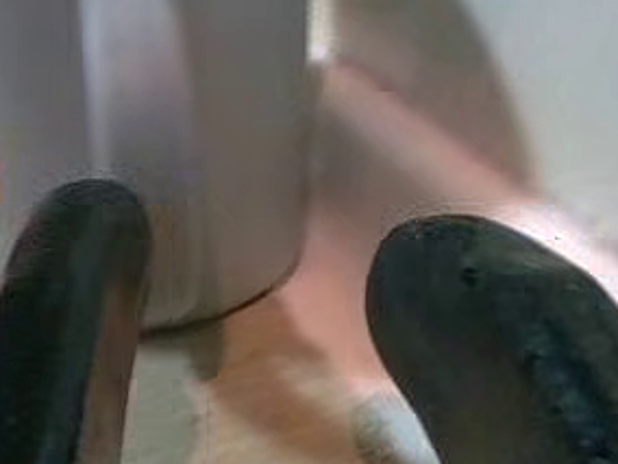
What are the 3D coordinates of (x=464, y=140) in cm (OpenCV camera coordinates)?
(2.6, -1.6, 15.6)

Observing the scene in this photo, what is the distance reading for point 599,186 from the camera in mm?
124

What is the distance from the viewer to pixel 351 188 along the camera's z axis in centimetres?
17.8

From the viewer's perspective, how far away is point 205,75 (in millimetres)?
142

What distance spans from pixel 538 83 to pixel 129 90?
0.061 metres

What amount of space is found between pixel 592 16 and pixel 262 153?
0.062 m

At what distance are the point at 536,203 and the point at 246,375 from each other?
5.5 centimetres

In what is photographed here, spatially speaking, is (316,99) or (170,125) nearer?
(170,125)

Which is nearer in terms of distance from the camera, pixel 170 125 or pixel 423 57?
pixel 170 125

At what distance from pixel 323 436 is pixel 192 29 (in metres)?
0.066

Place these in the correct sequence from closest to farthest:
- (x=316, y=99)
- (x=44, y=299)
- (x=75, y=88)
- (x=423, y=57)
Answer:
(x=44, y=299) → (x=75, y=88) → (x=423, y=57) → (x=316, y=99)

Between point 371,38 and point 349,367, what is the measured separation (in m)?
0.071

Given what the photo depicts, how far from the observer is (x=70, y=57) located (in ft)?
0.440

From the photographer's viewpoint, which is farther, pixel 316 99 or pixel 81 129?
pixel 316 99

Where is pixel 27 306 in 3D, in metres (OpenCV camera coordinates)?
(-0.025, 0.007, 0.077)

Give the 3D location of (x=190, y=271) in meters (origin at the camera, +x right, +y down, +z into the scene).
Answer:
(-0.021, 0.007, 0.156)

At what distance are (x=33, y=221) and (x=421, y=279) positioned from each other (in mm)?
45

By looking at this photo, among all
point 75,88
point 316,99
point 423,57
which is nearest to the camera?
point 75,88

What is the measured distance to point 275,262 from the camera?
0.174 m

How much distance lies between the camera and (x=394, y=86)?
0.178 m

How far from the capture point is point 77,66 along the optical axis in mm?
135

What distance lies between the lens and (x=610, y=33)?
117mm

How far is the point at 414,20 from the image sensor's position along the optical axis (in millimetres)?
167
